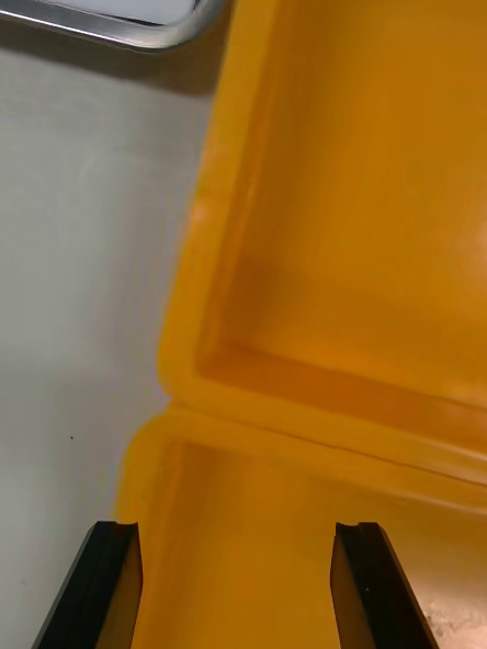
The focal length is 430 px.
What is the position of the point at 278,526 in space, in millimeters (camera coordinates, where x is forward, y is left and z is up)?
(269, -22, -127)

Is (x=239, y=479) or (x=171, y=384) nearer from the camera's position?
(x=171, y=384)

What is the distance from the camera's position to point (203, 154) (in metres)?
0.18

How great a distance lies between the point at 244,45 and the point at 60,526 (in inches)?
11.35

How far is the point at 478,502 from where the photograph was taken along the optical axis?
191 mm

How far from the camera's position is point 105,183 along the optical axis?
24.0 cm

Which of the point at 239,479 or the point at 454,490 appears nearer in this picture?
the point at 454,490

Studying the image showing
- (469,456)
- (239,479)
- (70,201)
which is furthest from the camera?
(239,479)

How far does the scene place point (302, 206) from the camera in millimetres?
239

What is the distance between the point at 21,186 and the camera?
0.800 ft

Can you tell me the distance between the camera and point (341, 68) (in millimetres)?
227

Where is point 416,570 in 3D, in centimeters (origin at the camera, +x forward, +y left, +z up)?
(26.8, -10.8, -15.3)

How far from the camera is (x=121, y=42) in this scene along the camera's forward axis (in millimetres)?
213

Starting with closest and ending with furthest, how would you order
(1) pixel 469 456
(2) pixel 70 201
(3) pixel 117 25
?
(1) pixel 469 456
(3) pixel 117 25
(2) pixel 70 201

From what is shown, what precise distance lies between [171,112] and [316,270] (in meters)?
0.12

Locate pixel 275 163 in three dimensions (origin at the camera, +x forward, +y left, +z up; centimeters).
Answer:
(23.6, -1.8, 8.8)

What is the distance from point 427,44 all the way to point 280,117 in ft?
0.27

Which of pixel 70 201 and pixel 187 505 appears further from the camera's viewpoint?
pixel 187 505

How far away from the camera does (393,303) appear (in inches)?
9.59

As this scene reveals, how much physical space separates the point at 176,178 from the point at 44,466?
194 millimetres

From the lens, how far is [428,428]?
0.20m

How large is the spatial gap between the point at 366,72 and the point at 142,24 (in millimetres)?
120

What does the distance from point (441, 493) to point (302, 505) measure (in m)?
0.10
